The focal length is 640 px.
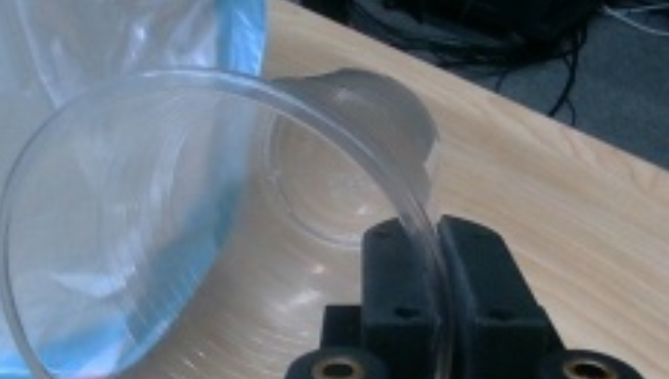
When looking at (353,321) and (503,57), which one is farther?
(503,57)

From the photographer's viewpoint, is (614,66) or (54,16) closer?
(54,16)

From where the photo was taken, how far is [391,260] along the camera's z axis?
0.311 ft

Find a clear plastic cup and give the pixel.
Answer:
[227, 230]

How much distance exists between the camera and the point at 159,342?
17.2 centimetres

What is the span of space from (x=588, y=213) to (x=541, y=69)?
135.9cm

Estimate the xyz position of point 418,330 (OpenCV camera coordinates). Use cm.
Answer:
(1.0, 1.7, 7.7)

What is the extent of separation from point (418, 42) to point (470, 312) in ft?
5.251

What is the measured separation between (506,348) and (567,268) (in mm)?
279

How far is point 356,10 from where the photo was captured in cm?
168.3

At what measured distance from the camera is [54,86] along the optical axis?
196mm

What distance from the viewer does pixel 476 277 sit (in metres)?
0.087

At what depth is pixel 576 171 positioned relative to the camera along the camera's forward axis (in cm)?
39.3

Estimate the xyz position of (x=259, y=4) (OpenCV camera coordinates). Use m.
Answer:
(-0.031, -0.078, 0.279)

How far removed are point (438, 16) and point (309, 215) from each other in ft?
5.080

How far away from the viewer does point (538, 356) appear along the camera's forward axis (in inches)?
2.96

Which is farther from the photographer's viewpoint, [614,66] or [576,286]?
[614,66]

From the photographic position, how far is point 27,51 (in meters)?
0.188
